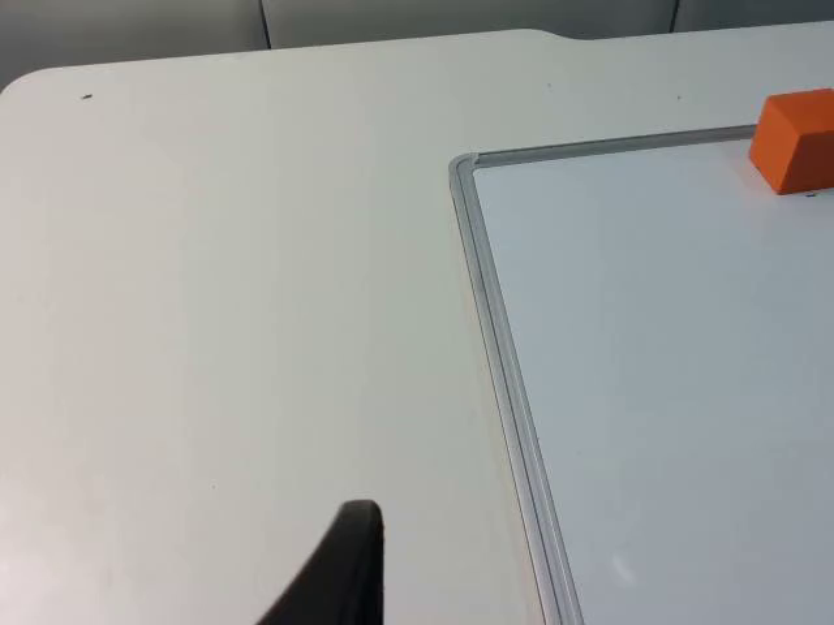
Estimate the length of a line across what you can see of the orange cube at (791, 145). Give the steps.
Real span ≈ 6.7 cm
Edge pixels: (791, 94), (791, 192)
Apparent span = 192 − 94 = 98 px
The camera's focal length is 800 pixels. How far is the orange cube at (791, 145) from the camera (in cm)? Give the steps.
Depth = focal length × real span / apparent span = 800 × 6.7 / 98 = 54.7 cm
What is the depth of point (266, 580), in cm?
39.6
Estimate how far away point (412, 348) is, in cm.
49.5
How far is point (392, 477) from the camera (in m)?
0.43
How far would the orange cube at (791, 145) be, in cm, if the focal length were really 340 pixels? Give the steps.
Depth = focal length × real span / apparent span = 340 × 6.7 / 98 = 23.2 cm
